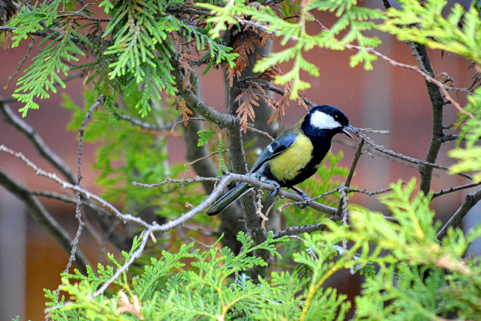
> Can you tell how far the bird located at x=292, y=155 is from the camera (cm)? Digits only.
41.5
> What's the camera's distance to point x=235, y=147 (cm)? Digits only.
34.5
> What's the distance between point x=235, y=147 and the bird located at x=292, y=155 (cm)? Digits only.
8.1
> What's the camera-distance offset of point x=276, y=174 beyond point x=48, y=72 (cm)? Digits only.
13.3
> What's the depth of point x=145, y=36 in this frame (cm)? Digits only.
28.2
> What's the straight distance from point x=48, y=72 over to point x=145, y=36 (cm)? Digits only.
5.7
